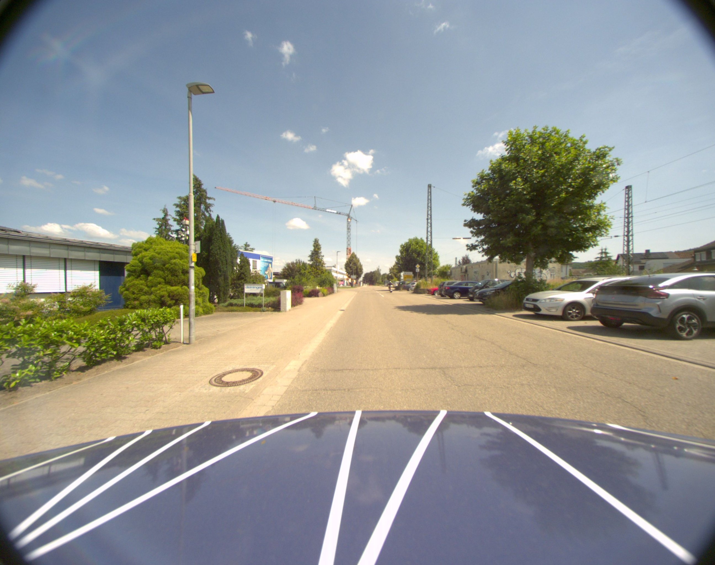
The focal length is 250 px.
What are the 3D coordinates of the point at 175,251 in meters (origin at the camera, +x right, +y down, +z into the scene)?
(-8.56, -1.60, 11.74)

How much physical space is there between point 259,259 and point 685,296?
133 ft

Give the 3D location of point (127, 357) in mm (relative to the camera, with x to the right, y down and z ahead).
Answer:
(-4752, 1490, 5153)

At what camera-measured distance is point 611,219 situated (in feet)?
36.0

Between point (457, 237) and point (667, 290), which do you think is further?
point (457, 237)

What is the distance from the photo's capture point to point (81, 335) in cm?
431

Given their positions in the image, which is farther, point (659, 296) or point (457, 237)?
point (457, 237)

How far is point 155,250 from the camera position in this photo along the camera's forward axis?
11.3m

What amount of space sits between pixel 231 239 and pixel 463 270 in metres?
26.7

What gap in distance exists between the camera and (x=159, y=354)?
19.3ft

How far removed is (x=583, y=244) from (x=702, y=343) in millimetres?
6420

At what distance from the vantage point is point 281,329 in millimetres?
8997

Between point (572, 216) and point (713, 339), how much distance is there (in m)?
6.30

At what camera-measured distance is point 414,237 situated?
4399 centimetres

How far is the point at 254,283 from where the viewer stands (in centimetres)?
1693

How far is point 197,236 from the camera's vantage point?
49.6 feet

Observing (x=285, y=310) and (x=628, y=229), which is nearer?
(x=285, y=310)

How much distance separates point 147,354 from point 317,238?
37.2 metres

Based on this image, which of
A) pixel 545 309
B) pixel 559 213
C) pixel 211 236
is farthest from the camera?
pixel 211 236

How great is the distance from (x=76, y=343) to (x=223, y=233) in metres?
11.7

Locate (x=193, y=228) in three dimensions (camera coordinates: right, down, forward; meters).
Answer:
(-10.20, -3.48, 15.49)

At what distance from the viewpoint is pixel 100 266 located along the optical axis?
12.2 m

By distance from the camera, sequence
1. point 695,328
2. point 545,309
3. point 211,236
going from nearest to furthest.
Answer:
1. point 695,328
2. point 545,309
3. point 211,236
